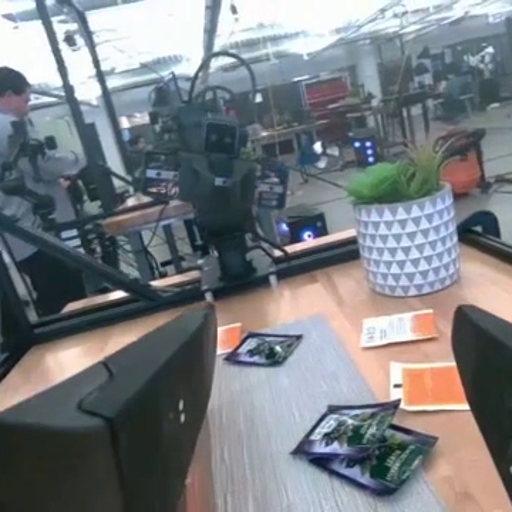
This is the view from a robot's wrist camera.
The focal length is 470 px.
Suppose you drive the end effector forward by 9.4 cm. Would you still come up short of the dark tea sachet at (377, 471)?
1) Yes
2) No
1)
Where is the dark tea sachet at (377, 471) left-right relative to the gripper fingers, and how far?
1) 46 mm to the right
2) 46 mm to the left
1)
